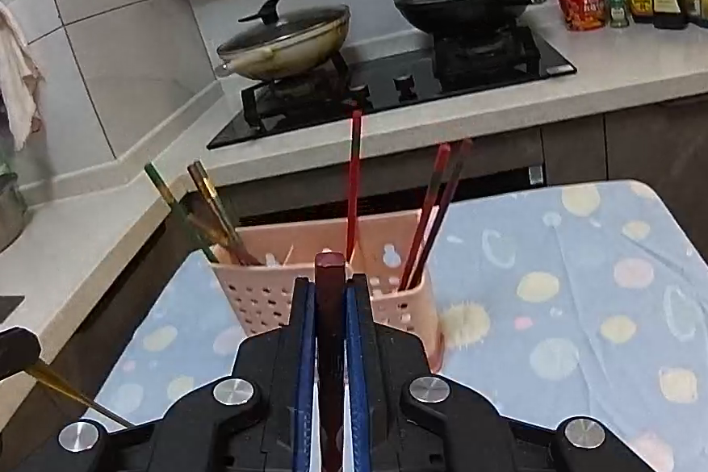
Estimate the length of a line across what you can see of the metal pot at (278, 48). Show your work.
Actual span ≈ 23.9 cm
Opposite edges: (236, 35), (341, 46)
Span in the image = √((341 - 236)² + (46 - 35)²) = 106 px
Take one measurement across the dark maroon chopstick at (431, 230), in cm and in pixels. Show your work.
Actual span ≈ 13.4 cm
Opposite edges: (408, 289), (468, 138)
Span in the image = √((468 - 408)² + (289 - 138)²) = 162 px
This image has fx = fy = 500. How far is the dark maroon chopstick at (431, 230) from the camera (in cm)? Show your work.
Depth = focal length × actual span / span in the image = 500 × 13.4 / 162 = 41.4 cm
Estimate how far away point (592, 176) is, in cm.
82.5
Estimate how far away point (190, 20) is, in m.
1.39
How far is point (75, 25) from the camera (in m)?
0.90
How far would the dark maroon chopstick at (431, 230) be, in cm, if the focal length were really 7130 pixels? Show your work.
Depth = focal length × actual span / span in the image = 7130 × 13.4 / 162 = 589.8 cm
